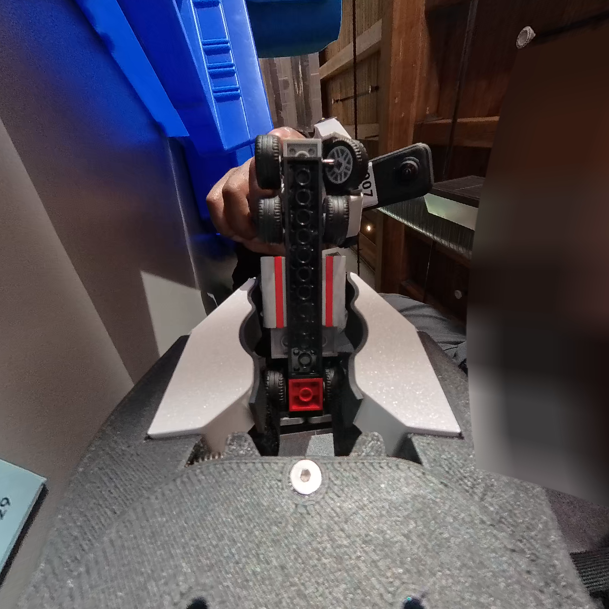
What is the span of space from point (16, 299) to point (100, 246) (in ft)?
0.159

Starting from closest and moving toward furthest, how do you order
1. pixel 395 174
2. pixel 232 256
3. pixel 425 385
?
pixel 425 385, pixel 395 174, pixel 232 256

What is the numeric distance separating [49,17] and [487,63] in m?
3.865

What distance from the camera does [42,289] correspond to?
79 millimetres

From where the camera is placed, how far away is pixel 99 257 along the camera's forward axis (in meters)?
0.109

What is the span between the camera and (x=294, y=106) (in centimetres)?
146.4

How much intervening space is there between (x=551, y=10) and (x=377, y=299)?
3.508 meters

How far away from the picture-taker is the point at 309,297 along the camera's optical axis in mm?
110

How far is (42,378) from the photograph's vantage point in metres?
0.072

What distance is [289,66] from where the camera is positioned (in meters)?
1.351

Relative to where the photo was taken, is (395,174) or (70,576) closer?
(70,576)

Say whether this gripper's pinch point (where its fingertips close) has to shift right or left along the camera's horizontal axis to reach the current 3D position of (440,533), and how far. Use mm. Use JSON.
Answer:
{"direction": "right", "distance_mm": 23}

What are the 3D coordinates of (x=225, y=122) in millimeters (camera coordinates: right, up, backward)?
(-77, 178, -249)

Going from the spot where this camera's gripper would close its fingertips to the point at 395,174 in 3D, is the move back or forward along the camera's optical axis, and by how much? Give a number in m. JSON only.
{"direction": "forward", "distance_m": 0.089}

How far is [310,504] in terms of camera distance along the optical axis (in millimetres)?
47

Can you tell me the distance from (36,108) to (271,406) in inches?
5.63

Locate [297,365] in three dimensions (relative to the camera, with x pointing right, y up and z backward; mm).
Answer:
(-3, -28, -115)

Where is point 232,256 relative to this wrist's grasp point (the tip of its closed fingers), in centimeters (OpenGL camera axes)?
(-14.2, 7.8, -35.0)

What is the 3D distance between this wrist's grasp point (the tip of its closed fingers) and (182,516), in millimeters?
122

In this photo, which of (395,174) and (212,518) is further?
(395,174)

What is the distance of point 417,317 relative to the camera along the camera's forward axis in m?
0.414

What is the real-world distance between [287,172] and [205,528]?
0.110 metres

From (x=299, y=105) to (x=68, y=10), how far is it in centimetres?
168.0

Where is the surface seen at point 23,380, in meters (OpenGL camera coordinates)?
(-0.074, -0.020, -0.067)

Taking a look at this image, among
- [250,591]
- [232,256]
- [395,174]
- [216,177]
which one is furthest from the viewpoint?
[232,256]

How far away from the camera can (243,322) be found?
98 millimetres

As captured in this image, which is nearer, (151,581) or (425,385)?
(151,581)
